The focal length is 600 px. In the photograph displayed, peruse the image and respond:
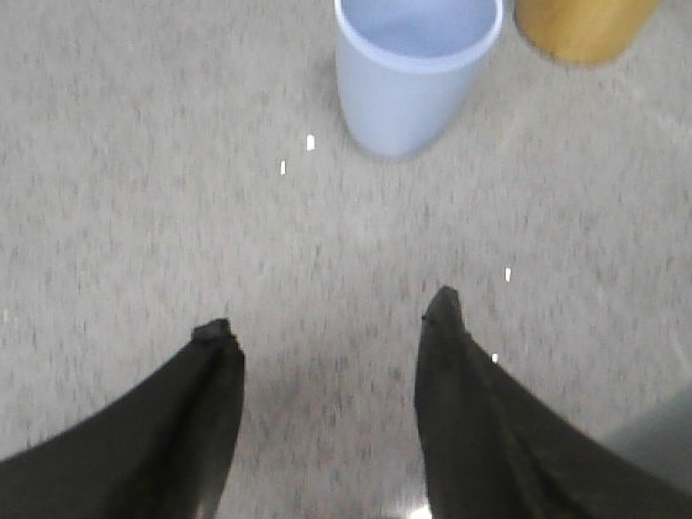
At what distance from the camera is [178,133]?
36.0 centimetres

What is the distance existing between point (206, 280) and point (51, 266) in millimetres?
83

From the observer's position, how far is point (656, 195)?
0.362 m

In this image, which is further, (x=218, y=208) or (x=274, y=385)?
(x=218, y=208)

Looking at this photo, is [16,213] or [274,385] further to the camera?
[16,213]

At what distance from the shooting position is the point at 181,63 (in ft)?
1.245

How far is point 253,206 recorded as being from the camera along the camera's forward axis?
345mm

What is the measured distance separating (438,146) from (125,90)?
19.6 cm

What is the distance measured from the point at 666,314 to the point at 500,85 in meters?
0.169

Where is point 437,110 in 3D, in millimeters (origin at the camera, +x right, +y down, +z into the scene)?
(47, -77, 309)

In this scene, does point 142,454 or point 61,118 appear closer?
point 142,454

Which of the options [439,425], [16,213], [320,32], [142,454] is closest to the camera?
[142,454]

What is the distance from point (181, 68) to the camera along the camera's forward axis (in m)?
0.378

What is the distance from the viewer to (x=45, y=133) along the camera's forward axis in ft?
1.166

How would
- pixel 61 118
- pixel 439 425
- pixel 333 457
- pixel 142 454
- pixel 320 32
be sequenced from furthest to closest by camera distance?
1. pixel 320 32
2. pixel 61 118
3. pixel 333 457
4. pixel 439 425
5. pixel 142 454

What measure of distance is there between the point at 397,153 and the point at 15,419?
0.243m

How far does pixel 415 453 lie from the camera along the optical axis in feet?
0.988

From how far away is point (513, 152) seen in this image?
36.8 cm

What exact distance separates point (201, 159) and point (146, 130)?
1.56 inches

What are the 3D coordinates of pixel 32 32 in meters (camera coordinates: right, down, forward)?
(-0.201, -0.145, 0.382)

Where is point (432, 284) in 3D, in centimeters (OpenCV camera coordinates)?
(4.7, 1.3, 33.4)

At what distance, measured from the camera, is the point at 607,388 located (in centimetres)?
31.8

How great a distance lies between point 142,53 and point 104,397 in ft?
0.701
